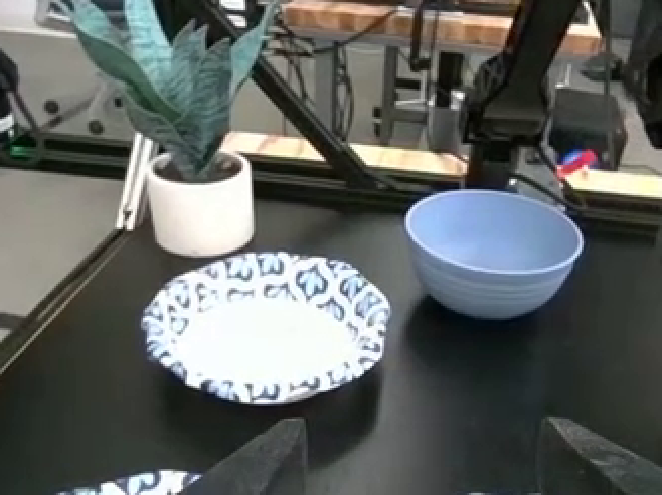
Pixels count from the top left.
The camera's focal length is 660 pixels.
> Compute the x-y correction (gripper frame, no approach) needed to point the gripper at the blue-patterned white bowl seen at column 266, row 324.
102 millimeters to the left and 120 millimeters down
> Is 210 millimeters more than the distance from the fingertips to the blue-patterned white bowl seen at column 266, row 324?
no
